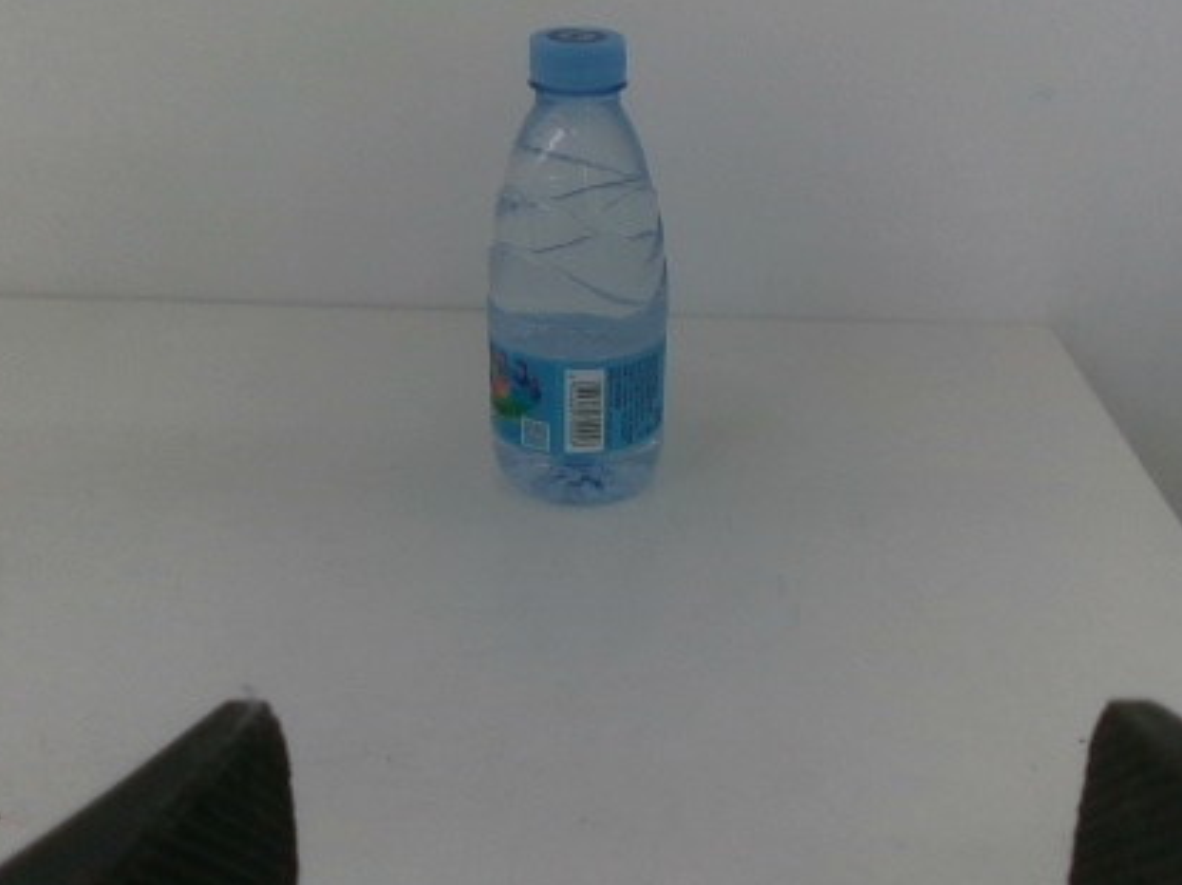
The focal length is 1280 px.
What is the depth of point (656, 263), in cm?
45.8
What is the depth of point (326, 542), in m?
0.45
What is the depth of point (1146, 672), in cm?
40.0
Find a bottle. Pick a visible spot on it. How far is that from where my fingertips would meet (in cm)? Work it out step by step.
Where the fingertips would meet: pixel (679, 809), depth ~ 11.9 cm
Bottle: pixel (576, 303), depth ~ 44.3 cm
Ahead = object depth - fingertip depth = 44.3 - 11.9 = 32.4 cm
Right of the fingertips ~ -1.5 cm
Down from the fingertips ~ -8.7 cm
Total distance = sqrt(ahead**2 + right**2 + down**2) = sqrt(32.4**2 + (-1.5)**2 + (-8.7)**2) = 33.6 cm
